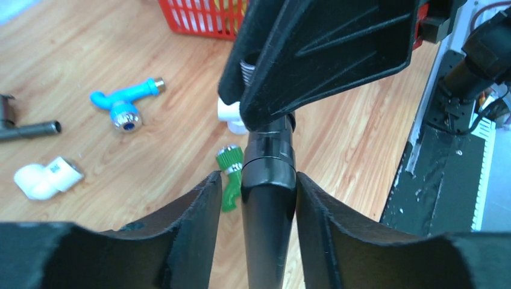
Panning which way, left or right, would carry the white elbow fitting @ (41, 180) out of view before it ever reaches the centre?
right

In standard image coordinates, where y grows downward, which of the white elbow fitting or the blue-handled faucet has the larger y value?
the white elbow fitting

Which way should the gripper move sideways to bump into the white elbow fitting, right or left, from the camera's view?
left

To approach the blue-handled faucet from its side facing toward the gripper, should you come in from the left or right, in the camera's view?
right

